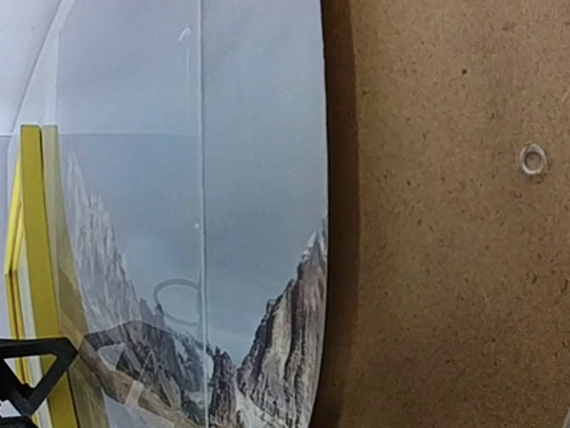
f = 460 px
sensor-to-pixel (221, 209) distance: 12.8 centimeters
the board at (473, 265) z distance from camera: 7.0 centimeters
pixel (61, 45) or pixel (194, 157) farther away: Pixel (61, 45)
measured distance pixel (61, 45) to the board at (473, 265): 36.3 centimeters
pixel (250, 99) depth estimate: 11.6 centimeters
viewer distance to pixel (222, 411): 12.7 centimeters
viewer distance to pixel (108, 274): 21.2 centimeters
